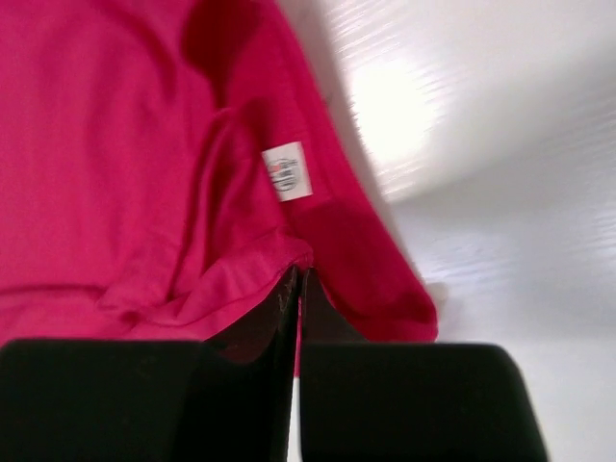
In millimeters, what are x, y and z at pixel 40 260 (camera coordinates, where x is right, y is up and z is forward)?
(-210, -24, 284)

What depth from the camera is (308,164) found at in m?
0.161

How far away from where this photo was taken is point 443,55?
0.439 ft

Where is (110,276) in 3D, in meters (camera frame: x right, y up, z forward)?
(-0.139, -0.033, 0.253)

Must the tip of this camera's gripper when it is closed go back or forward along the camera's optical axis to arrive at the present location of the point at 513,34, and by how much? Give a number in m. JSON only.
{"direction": "back", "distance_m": 0.026}

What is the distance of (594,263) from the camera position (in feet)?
0.457

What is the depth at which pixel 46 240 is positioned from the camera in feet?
0.893

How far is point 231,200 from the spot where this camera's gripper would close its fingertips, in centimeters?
5.7

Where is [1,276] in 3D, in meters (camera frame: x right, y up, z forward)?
(-0.270, -0.041, 0.319)

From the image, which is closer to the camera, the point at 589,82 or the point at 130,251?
the point at 589,82

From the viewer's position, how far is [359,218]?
0.164m

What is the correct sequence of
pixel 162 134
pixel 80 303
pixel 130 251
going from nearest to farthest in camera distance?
pixel 162 134
pixel 130 251
pixel 80 303

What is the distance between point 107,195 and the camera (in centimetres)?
22.7

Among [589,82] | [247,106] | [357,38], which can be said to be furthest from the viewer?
[247,106]

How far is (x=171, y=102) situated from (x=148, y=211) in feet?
0.219

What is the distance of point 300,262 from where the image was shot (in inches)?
6.77

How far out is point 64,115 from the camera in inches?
8.59

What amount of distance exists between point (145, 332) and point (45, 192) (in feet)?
0.382

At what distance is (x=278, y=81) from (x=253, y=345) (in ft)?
0.383

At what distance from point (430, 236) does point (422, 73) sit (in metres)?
0.065

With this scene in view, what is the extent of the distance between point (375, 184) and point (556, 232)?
7.1cm

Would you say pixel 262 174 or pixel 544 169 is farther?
pixel 262 174

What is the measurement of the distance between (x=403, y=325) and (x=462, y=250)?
4.3 cm

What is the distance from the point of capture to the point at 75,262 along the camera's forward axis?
0.267 meters

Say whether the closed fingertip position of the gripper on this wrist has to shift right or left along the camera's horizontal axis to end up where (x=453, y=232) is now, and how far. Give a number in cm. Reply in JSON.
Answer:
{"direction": "right", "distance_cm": 6.3}

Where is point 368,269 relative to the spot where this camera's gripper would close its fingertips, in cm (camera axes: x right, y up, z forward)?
(2.9, 0.1, 1.9)

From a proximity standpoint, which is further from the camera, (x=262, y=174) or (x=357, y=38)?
(x=262, y=174)
